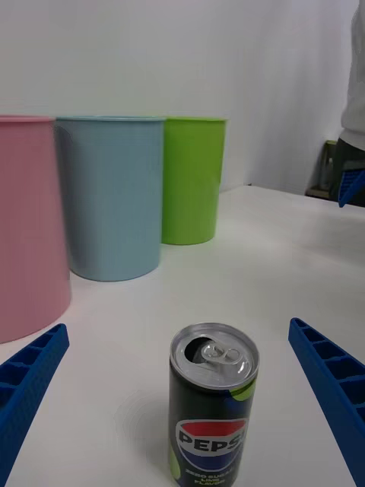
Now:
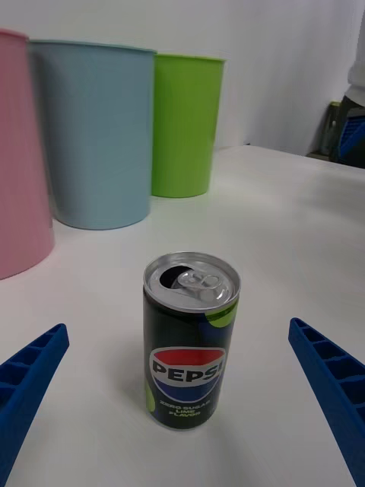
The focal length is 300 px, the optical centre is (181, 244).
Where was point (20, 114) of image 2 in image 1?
[46, 186]
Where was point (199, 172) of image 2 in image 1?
[206, 220]
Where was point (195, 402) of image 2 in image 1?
[219, 470]
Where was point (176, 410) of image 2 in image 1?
[202, 479]
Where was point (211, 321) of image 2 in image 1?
[234, 396]
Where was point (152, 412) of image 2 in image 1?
[177, 480]
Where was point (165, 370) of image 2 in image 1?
[191, 441]
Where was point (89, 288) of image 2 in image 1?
[107, 345]
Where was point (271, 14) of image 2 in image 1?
[265, 69]
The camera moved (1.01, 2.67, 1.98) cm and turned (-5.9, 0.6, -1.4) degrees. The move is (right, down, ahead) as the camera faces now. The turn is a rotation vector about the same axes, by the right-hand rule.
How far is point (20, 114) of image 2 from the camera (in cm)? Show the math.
Same point in image 1: (46, 186)
Lens distortion: small
Corrected for the turn = (46, 186) rotated by (5.9, -0.6, 1.4) degrees = (40, 149)
Disparity in y = 149 - 114 = 35 px
Pixels from centre = 149 - 244 = -95 px
Depth = (focal length · move down - pixels from centre · move ahead) / disparity = (300 · 2.67 - (-95) · 1.98) / 35 = (801 - (-188.1)) / 35 = 989.1 / 35 = 28.3 cm
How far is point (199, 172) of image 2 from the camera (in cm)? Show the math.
Same point in image 1: (206, 220)
Lens distortion: small
Corrected for the turn = (206, 220) rotated by (5.9, -0.6, 1.4) degrees = (204, 189)
Disparity in y = 189 - 172 = 17 px
Pixels from centre = 189 - 244 = -55 px
Depth = (focal length · move down - pixels from centre · move ahead) / disparity = (300 · 2.67 - (-55) · 1.98) / 17 = (801 - (-108.9)) / 17 = 909.9 / 17 = 53.5 cm
